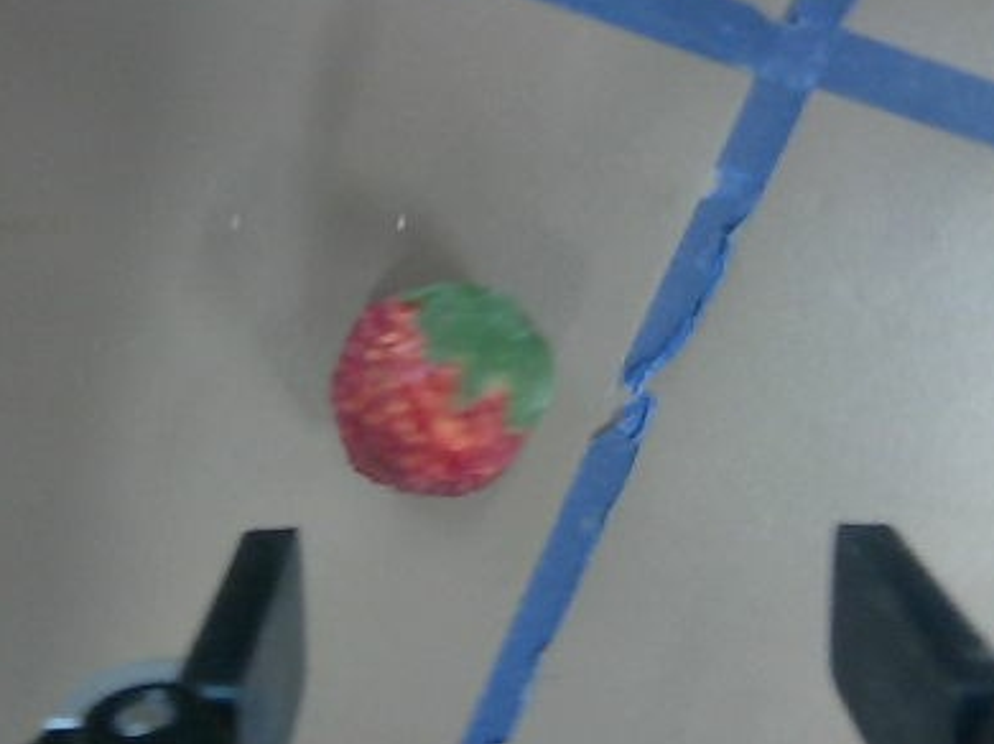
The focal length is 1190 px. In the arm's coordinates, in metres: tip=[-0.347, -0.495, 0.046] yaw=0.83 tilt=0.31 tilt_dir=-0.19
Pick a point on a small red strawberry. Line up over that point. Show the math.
Small red strawberry: pixel (442, 386)
Going straight down, the gripper lands at: (520, 434)
Offset right in the image ≈ -0.013 m
Offset up in the image ≈ 0.011 m
Image right, in the arm's axes = (cos(yaw), sin(yaw)) = (cos(0.83), sin(0.83)) = (0.675, 0.738)
Image up, in the arm's axes = (-sin(yaw), cos(yaw)) = (-0.738, 0.675)
Move = offset right × image right + offset up × image up = -0.013 × (0.675, 0.738) + 0.011 × (-0.738, 0.675) = (-0.017, -0.002) m
Target = tip + move = (-0.347, -0.495) + (-0.017, -0.002) = (-0.364, -0.497) m
Length of the move = √((-0.017)² + (-0.002)²) = 0.017 m
Lined up already (within 0.02 m)? 0.017 < 0.02, so yes
